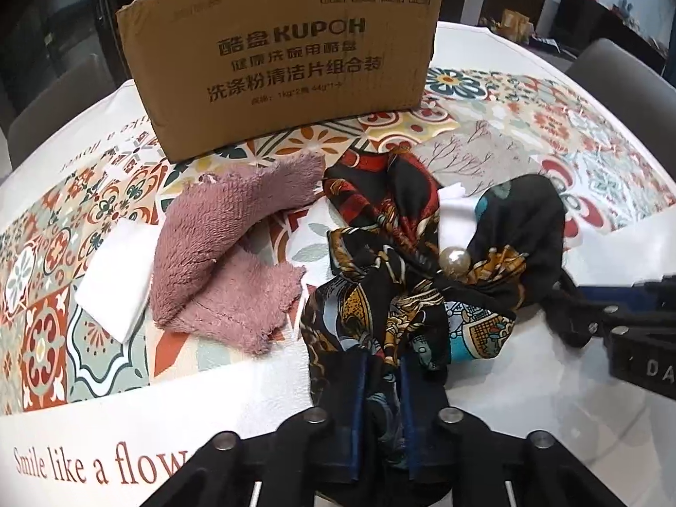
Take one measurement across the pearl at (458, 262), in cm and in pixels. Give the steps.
Actual size ≈ 1.7 cm
Edges: (438, 262), (470, 262)
Apparent size = 470 - 438 = 32 px
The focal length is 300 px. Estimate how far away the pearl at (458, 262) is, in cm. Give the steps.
Distance = focal length · actual size / apparent size = 300 · 1.7 / 32 = 15.9 cm
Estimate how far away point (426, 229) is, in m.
0.154
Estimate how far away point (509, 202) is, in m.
0.153
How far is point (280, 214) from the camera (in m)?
0.178
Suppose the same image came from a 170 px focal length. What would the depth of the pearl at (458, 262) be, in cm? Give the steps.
Distance = focal length · actual size / apparent size = 170 · 1.7 / 32 = 9.0 cm
